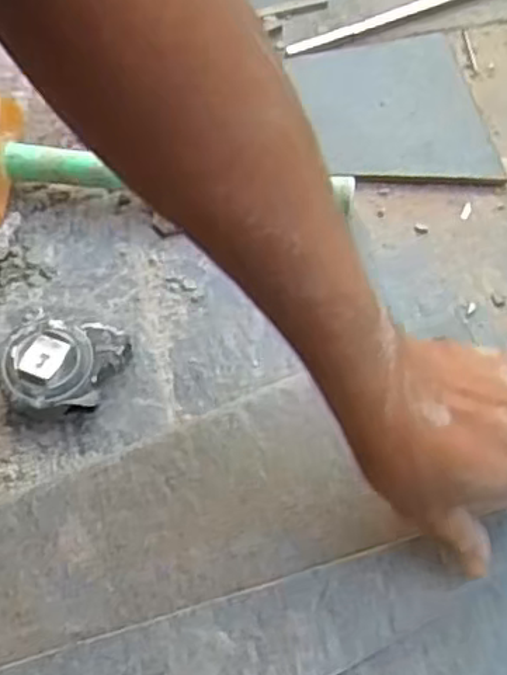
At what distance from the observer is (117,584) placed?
42.4 cm

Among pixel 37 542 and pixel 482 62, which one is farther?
pixel 482 62

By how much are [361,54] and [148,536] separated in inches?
17.89

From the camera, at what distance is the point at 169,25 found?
22.5cm

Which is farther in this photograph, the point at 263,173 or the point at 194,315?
the point at 194,315

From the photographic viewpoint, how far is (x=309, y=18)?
69.8 cm

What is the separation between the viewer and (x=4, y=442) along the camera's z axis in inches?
21.31

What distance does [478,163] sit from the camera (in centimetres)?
62.7

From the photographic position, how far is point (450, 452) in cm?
34.2

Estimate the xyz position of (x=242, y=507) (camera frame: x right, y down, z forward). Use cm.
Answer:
(-0.6, 9.4, 44.0)

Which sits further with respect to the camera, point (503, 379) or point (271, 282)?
point (503, 379)

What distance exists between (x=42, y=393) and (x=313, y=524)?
0.202 m

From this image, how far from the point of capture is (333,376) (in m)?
0.325

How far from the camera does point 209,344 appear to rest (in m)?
0.568

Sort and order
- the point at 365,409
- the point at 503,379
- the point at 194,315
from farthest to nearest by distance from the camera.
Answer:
the point at 194,315, the point at 503,379, the point at 365,409

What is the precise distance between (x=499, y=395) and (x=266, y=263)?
0.140m

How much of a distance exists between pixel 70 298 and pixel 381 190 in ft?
0.832

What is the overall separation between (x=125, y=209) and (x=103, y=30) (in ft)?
1.316

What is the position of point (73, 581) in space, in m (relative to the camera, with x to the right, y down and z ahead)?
(-0.094, 0.128, 0.424)

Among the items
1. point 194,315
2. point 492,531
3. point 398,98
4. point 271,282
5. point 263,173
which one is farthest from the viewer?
point 398,98

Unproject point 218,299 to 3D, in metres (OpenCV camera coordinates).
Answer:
(-0.026, -0.028, 0.584)

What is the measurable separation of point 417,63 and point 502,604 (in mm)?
457

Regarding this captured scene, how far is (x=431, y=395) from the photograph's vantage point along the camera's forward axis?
0.344 metres
